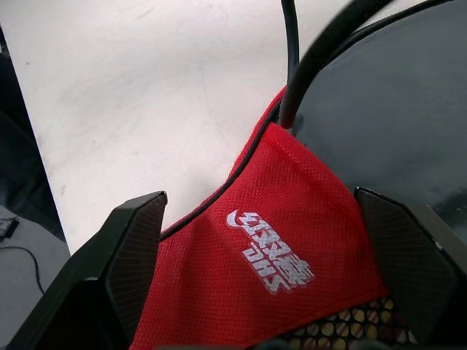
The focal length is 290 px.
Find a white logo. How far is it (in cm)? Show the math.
Pixel: (278, 266)
Edge pixels: (242, 215), (295, 286)
Size in pixels = √((295 − 242)² + (286 − 215)²) = 89 px
Physical size ≈ 3.1 cm
Distance from the camera = focal length × physical size / size in pixels = 290 × 3.1 / 89 = 10.1 cm
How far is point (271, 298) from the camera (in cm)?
9.1
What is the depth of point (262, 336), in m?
0.083
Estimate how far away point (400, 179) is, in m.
0.108
